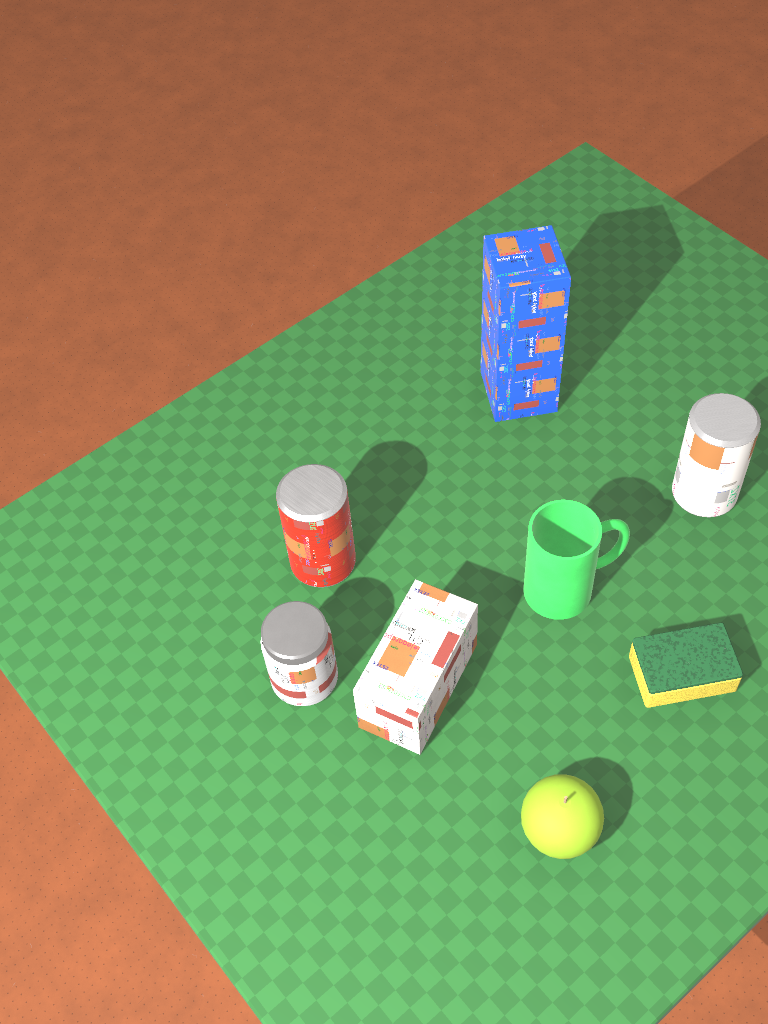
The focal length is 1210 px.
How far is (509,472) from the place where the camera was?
4.153 feet

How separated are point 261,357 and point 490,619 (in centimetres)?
42.6

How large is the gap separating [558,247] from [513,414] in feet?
0.662

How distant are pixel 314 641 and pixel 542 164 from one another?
2197 mm

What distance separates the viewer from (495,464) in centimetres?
127.3

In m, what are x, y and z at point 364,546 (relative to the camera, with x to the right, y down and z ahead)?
(-0.020, 0.035, 1.222)

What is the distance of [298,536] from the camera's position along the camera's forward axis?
1.123m

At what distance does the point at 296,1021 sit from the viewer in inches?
37.97

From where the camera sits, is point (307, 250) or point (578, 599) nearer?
point (578, 599)

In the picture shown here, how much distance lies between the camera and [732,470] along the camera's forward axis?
3.785 feet

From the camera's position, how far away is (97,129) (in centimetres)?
314.1

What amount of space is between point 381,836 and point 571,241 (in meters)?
0.769

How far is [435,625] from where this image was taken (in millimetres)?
1077

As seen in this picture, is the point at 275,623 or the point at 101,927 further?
the point at 101,927

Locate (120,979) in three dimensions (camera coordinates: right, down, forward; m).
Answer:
(-0.416, 0.737, 1.908)

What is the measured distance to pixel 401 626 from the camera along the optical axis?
107.8cm

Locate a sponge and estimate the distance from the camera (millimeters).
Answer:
(685, 664), 1090 millimeters
